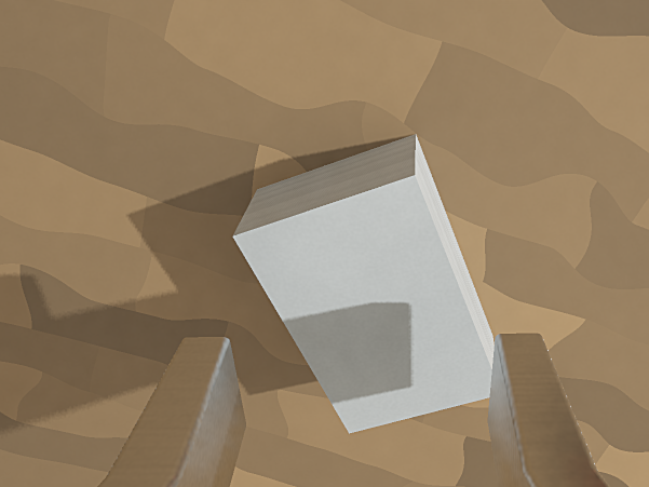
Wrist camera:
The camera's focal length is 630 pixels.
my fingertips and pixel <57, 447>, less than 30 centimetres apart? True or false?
True
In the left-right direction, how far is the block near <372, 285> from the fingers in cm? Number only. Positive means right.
+0.1
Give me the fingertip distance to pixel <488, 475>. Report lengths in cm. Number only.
8.6
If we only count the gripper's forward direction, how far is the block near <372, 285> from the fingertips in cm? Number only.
1.7
